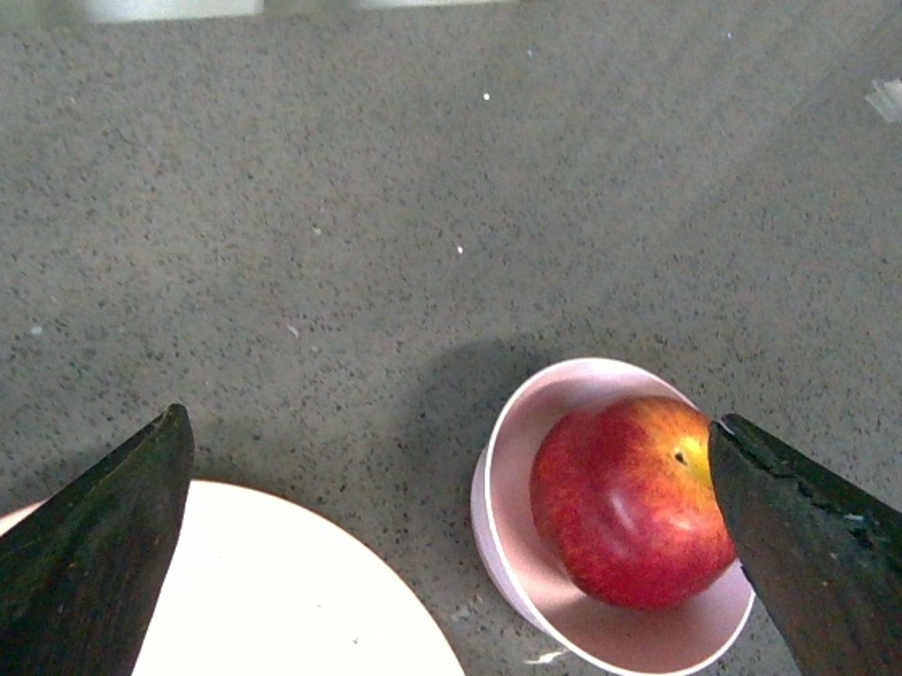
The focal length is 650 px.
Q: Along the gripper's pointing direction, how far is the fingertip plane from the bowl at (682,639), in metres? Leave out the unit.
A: 0.062
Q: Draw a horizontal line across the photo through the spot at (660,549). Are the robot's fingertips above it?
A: yes
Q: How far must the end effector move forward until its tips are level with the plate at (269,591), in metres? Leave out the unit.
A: 0.072
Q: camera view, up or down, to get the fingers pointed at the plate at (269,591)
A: down
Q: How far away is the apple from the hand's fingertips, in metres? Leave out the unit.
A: 0.155
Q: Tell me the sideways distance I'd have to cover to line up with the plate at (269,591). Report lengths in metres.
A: 0.051 left
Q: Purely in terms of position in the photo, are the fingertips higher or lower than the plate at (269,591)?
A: higher
